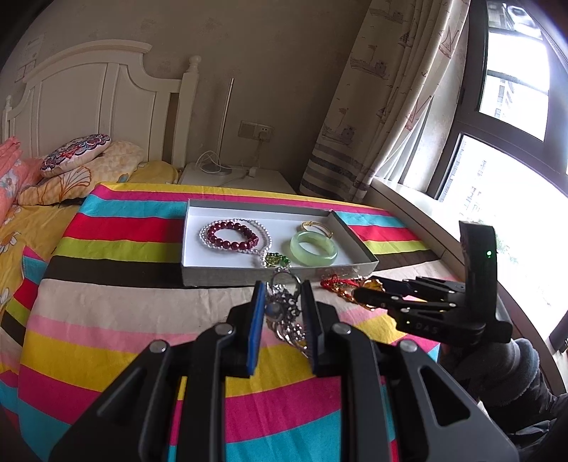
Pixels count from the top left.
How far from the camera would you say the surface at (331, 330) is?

Around 7.8 centimetres

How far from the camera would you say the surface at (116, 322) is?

Around 16.4 centimetres

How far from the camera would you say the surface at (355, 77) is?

Around 75.7 centimetres

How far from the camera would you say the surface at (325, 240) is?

Around 37.0 centimetres

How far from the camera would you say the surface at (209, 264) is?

Around 27.5 centimetres

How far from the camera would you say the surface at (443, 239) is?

Around 49.3 centimetres

